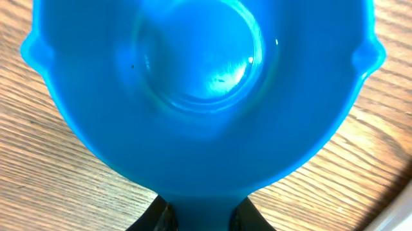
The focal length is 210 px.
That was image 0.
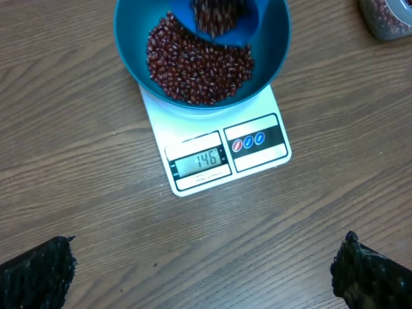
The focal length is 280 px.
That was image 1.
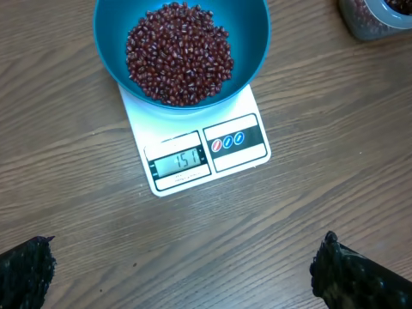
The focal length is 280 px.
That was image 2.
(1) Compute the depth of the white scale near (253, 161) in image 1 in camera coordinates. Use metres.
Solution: approx. 0.339 m
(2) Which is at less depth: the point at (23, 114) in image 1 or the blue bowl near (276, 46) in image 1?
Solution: the blue bowl near (276, 46) in image 1
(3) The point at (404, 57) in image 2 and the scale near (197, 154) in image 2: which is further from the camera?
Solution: the point at (404, 57) in image 2
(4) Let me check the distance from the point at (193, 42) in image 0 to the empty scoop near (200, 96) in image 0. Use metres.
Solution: approx. 0.027 m
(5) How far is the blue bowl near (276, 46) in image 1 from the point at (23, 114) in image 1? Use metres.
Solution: approx. 0.313 m
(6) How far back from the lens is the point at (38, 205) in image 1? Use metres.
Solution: approx. 0.336 m
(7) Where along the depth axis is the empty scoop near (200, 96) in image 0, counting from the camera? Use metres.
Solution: approx. 0.108 m
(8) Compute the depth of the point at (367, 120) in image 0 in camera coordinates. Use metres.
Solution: approx. 0.124 m
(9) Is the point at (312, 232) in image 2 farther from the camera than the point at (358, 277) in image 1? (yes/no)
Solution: yes
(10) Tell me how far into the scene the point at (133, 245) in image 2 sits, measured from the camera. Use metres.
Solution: approx. 0.331 m
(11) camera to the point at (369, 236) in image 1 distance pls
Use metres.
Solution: approx. 0.351 m
